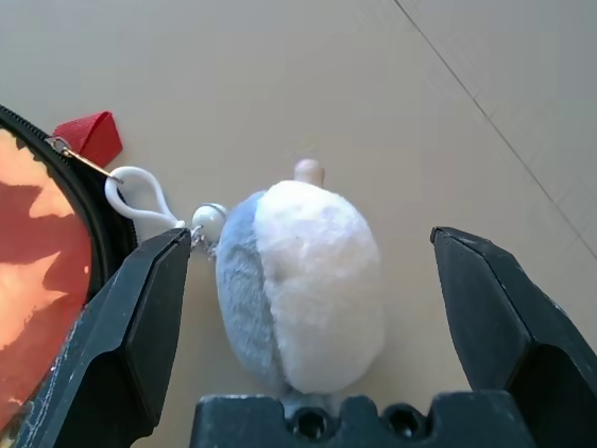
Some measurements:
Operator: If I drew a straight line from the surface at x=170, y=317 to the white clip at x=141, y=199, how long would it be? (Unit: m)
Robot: 0.096 metres.
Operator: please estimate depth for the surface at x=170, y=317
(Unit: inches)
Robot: 3.9 inches.
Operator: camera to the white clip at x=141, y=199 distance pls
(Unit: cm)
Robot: 18.1 centimetres.
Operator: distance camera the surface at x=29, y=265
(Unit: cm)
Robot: 14.8 centimetres.
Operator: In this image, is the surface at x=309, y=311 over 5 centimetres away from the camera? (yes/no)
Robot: Yes.
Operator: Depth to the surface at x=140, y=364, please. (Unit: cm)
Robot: 7.9 centimetres.
